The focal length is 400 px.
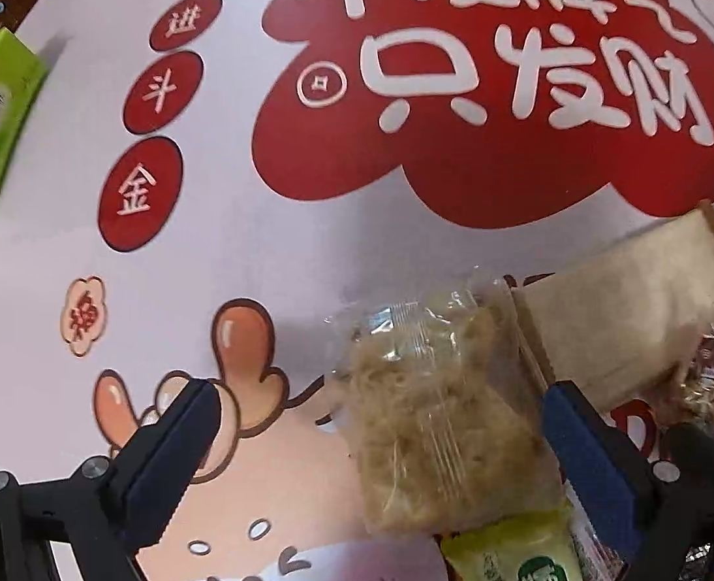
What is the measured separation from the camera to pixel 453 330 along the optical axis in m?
0.118

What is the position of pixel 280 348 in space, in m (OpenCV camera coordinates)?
(-0.028, 0.021, 0.145)

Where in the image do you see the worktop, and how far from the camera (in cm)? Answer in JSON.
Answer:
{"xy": [52, 235], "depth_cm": 17.3}

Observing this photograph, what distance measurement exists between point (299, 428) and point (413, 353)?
0.054 m

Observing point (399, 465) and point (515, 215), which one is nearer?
point (399, 465)

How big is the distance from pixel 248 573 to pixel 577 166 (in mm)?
218

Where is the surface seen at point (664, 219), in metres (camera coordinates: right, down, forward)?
(0.137, -0.030, 0.139)

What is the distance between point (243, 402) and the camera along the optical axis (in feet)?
0.468

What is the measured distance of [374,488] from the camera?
109mm

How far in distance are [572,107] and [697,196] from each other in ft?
0.255

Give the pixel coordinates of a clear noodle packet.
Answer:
(437, 418)

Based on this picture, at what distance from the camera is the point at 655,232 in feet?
0.415

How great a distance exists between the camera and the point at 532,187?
0.488ft

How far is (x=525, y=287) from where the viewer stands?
13.1 centimetres

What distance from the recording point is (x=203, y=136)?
0.564 ft

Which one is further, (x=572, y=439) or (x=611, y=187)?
(x=611, y=187)

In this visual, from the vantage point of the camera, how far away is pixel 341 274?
0.149 metres
